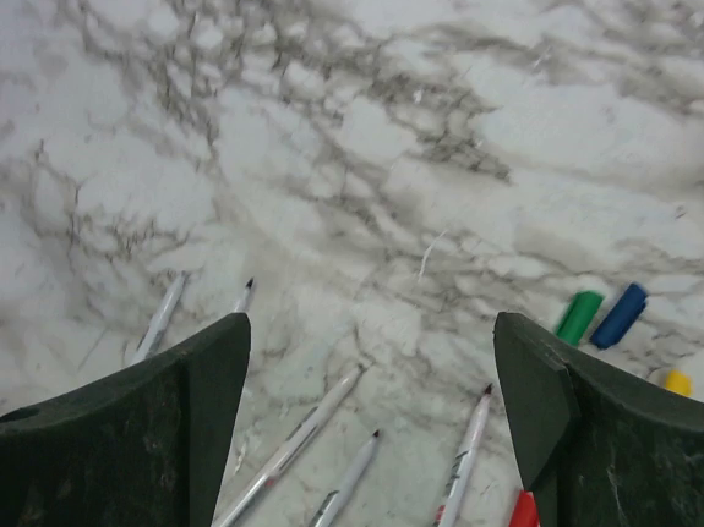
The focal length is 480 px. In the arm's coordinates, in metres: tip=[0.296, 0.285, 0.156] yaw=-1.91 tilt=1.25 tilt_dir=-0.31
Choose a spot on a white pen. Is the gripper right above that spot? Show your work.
White pen: pixel (447, 514)
Where the gripper would land: (404, 379)
Error right in the picture ≈ 0.021 m
Error up in the picture ≈ -0.070 m
Picture right, in the arm's axes = (cos(yaw), sin(yaw)) = (cos(-1.91), sin(-1.91)) = (-0.333, -0.943)
Picture up, in the arm's axes = (-sin(yaw), cos(yaw)) = (0.943, -0.333)
Move = error right × picture right + error up × picture up = 0.021 × (-0.333, -0.943) + (-0.070) × (0.943, -0.333) = (-0.073, 0.004) m
New position = tip + move = (0.296, 0.285) + (-0.073, 0.004) = (0.223, 0.289) m
Length of the move = √((-0.073)² + 0.004²) = 0.073 m
Lined up (within 0.02 m)? 0.073 ≥ 0.02, so no
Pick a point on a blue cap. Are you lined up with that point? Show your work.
Blue cap: pixel (632, 302)
Where the gripper would land: (404, 379)
Error right in the picture ≈ 0.129 m
Error up in the picture ≈ 0.037 m
Picture right, in the arm's axes = (cos(yaw), sin(yaw)) = (cos(-1.91), sin(-1.91)) = (-0.333, -0.943)
Picture up, in the arm's axes = (-sin(yaw), cos(yaw)) = (0.943, -0.333)
Move = error right × picture right + error up × picture up = 0.129 × (-0.333, -0.943) + 0.037 × (0.943, -0.333) = (-0.008, -0.134) m
New position = tip + move = (0.296, 0.285) + (-0.008, -0.134) = (0.288, 0.151) m
Length of the move = √((-0.008)² + (-0.134)²) = 0.134 m
Lined up (within 0.02 m)? 0.134 ≥ 0.02, so no
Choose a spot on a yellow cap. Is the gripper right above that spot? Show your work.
Yellow cap: pixel (678, 379)
Where the gripper would land: (404, 379)
Error right in the picture ≈ 0.147 m
Error up in the picture ≈ -0.006 m
Picture right, in the arm's axes = (cos(yaw), sin(yaw)) = (cos(-1.91), sin(-1.91)) = (-0.333, -0.943)
Picture up, in the arm's axes = (-sin(yaw), cos(yaw)) = (0.943, -0.333)
Move = error right × picture right + error up × picture up = 0.147 × (-0.333, -0.943) + (-0.006) × (0.943, -0.333) = (-0.055, -0.137) m
New position = tip + move = (0.296, 0.285) + (-0.055, -0.137) = (0.241, 0.148) m
Length of the move = √((-0.055)² + (-0.137)²) = 0.148 m
Lined up (within 0.02 m)? 0.148 ≥ 0.02, so no
